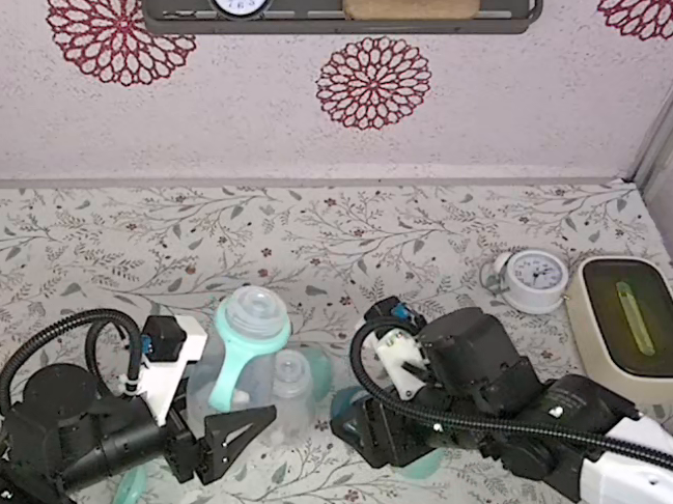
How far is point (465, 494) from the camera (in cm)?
92.0
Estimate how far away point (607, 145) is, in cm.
123.8
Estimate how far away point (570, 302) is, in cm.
107.1
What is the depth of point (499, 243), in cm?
116.7
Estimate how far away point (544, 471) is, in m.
0.56
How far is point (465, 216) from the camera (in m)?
1.21
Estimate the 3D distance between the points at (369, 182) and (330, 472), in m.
0.53
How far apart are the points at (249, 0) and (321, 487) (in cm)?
58.8
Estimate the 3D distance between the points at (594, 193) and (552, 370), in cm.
36.4
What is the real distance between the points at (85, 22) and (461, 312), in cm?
68.5
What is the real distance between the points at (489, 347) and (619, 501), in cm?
13.9
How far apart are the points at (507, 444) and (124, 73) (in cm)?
77.5
